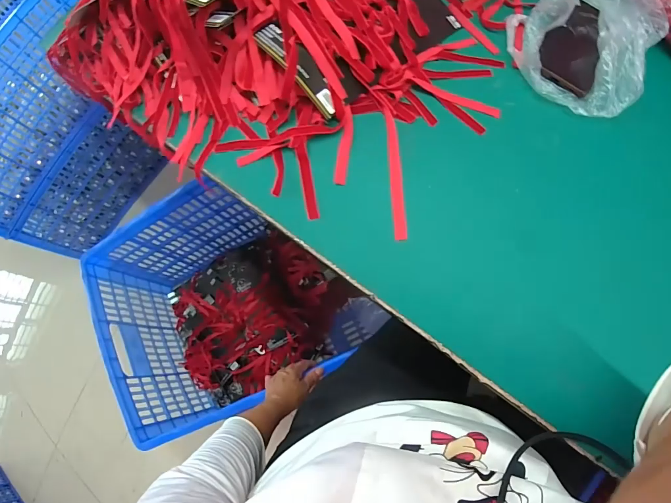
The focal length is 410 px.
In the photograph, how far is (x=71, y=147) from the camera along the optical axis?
1270 millimetres

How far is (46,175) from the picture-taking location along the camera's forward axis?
4.084 ft

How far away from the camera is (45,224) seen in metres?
1.460

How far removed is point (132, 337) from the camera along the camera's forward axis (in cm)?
102.4

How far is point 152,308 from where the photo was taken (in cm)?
122.5

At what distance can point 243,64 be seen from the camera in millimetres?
402

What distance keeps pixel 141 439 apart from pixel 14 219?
1134 millimetres

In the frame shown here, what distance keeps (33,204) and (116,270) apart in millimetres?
623

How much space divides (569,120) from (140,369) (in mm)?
1093

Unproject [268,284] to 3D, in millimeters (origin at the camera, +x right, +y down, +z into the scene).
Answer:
(-185, 88, 1092)

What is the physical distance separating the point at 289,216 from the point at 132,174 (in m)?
1.489

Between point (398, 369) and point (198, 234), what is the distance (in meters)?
0.829

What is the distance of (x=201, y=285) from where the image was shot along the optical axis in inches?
49.80

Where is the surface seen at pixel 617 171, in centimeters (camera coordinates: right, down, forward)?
(30.6, -9.5, 35.9)

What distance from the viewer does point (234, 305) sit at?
46.42 inches

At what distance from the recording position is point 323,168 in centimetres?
39.4

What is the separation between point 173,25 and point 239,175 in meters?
0.195

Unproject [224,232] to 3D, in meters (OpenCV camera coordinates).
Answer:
(-0.344, -0.060, 1.213)
